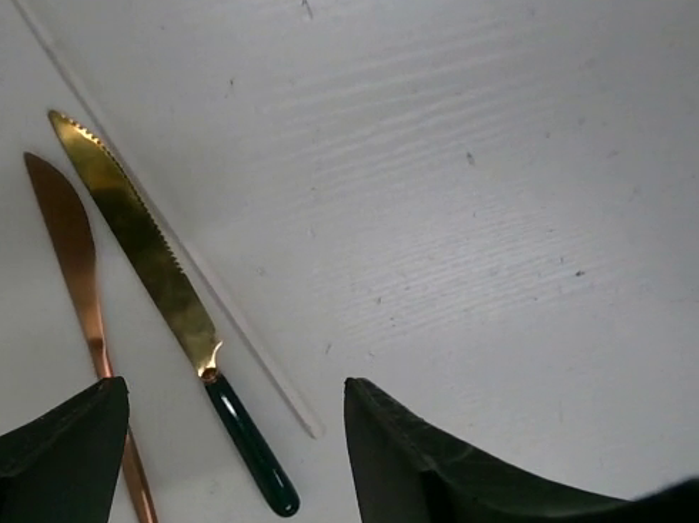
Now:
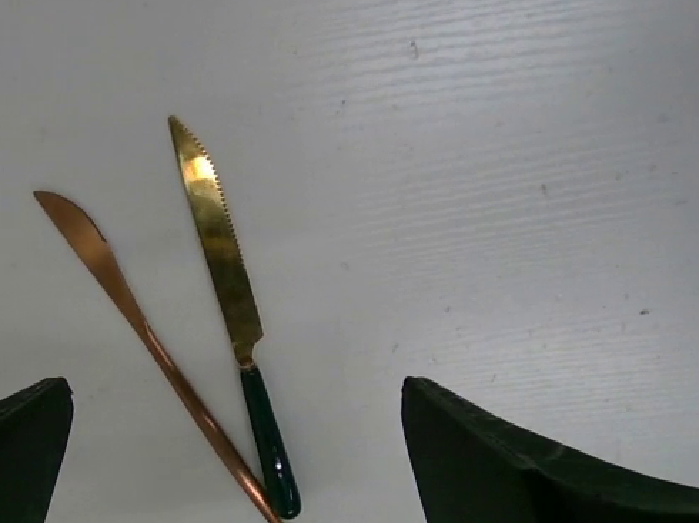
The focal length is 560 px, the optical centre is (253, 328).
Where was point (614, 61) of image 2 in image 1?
[537, 3]
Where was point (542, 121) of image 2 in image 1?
[463, 82]
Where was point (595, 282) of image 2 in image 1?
[530, 251]
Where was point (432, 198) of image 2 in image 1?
[350, 184]
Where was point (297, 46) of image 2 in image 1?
[164, 18]
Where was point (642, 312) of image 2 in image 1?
[578, 275]
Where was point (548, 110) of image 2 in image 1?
[468, 68]
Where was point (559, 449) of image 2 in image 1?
on the gripper
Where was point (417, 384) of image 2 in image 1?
on the gripper
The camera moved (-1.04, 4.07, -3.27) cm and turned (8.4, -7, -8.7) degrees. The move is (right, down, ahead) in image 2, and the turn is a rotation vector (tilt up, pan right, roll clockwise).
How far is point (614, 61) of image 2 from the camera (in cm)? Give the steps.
Same point in image 1: (537, 3)
Lens distortion: small
Corrected for the turn = (537, 3) rotated by (-8.4, 7, 8.7) degrees = (647, 136)
Shift in y = 136 - 61 = 75 px
Pixels from centre = 136 - 328 = -192 px
Depth = (focal length × move down - pixels from centre × move ahead) / shift = (560 × 4.07 - (-192) × (-3.27)) / 75 = (2279.2 - 627.84) / 75 = 1651.36 / 75 = 22.0 cm
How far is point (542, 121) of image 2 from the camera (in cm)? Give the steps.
Same point in image 1: (463, 82)
Lens distortion: small
Corrected for the turn = (463, 82) rotated by (-8.4, 7, 8.7) degrees = (562, 203)
Shift in y = 203 - 121 = 82 px
Pixels from centre = 203 - 328 = -125 px
Depth = (focal length × move down - pixels from centre × move ahead) / shift = (560 × 4.07 - (-125) × (-3.27)) / 82 = (2279.2 - 408.75) / 82 = 1870.45 / 82 = 22.8 cm
